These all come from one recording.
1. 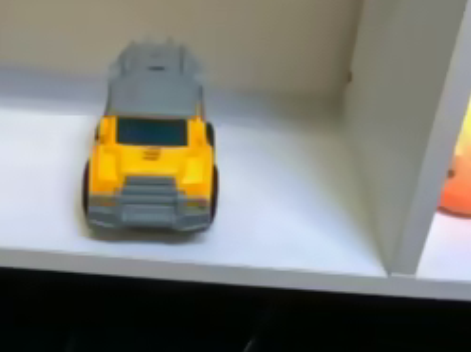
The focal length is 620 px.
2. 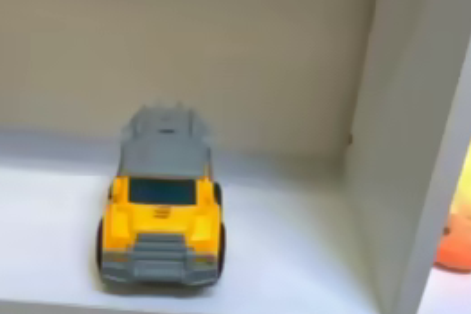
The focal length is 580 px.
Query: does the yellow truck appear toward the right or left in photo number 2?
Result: Left.
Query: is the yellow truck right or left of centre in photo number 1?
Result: Left.
